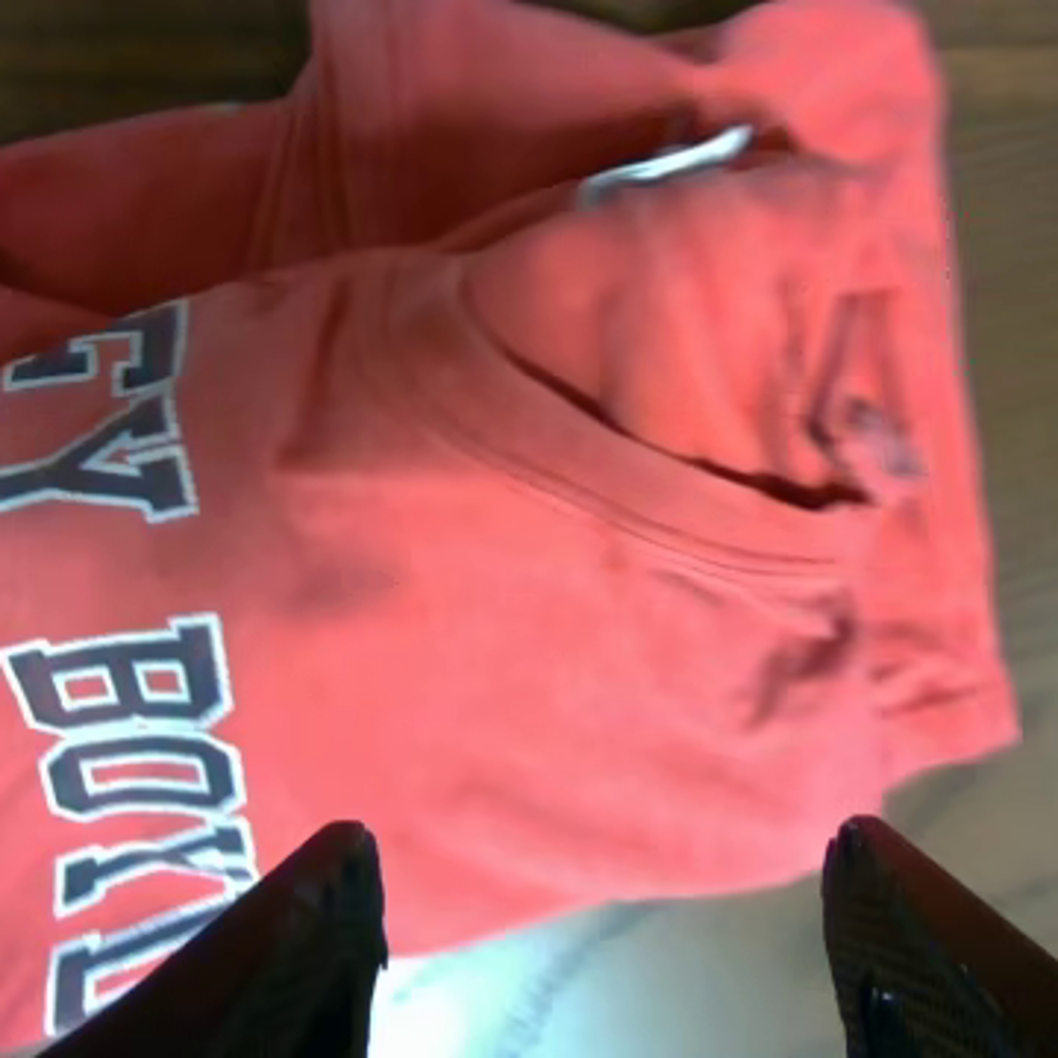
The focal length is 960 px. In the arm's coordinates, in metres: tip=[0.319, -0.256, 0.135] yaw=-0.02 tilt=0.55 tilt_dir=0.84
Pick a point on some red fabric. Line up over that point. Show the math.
Red fabric: pixel (556, 562)
Going straight down, the gripper lands at: (420, 679)
Offset right in the image ≈ 0.027 m
Offset up in the image ≈ 0.023 m
Image right, in the arm's axes = (cos(yaw), sin(yaw)) = (cos(-0.02), sin(-0.02)) = (1.000, -0.020)
Image up, in the arm's axes = (-sin(yaw), cos(yaw)) = (0.020, 1.000)
Move = offset right × image right + offset up × image up = 0.027 × (1.000, -0.020) + 0.023 × (0.020, 1.000) = (0.027, 0.022) m
Goal = tip + move = (0.319, -0.256) + (0.027, 0.022) = (0.346, -0.234) m
Distance to move = √(0.027² + 0.022²) = 0.035 m
Already lined up (within 0.02 m)? 0.035 ≥ 0.02, so no
